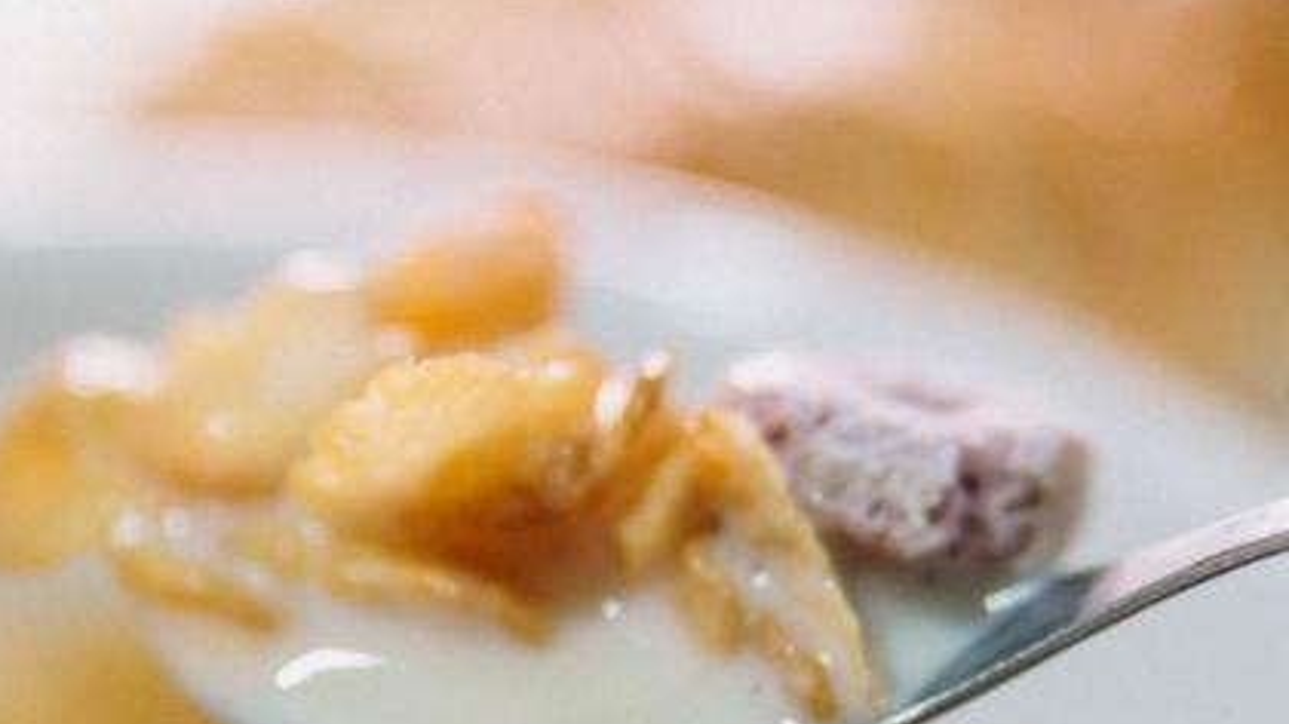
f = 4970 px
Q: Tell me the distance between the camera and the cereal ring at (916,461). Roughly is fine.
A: 20 cm
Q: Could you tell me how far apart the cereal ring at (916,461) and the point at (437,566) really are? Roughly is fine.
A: 2 cm
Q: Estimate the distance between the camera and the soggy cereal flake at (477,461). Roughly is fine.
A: 20 cm
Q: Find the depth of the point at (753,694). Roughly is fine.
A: 20 cm
